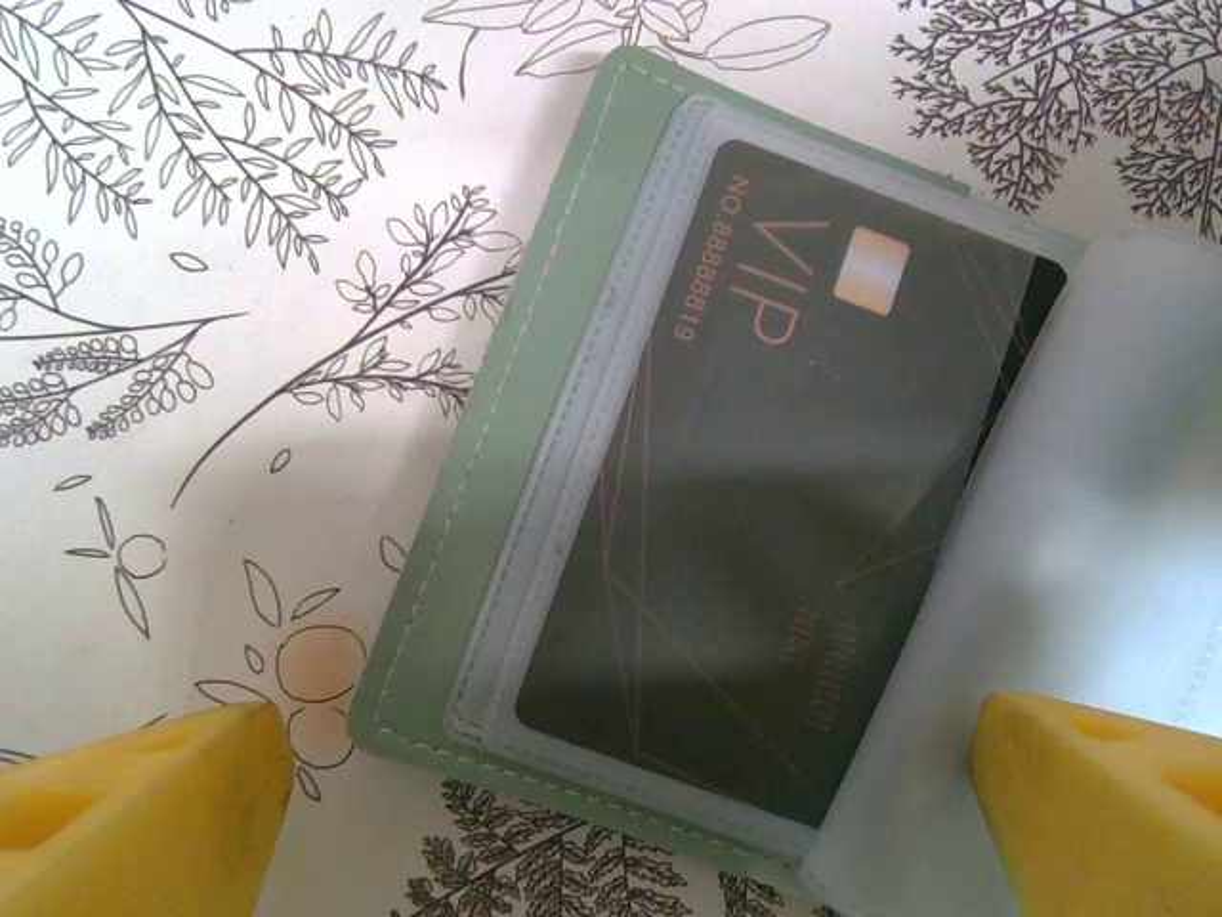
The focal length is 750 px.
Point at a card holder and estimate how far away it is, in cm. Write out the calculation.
Position in the image: (518, 497)
Opposite edges: (729, 871), (981, 200)
Size in pixels = sqrt((981 - 729)^2 + (871 - 200)^2) = 717 px
Real size ≈ 9.9 cm
Distance = focal length * real size / size in pixels = 750 * 9.9 / 717 = 10.4 cm
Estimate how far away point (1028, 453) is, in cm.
9.8
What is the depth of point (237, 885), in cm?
8.3
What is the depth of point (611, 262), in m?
0.102
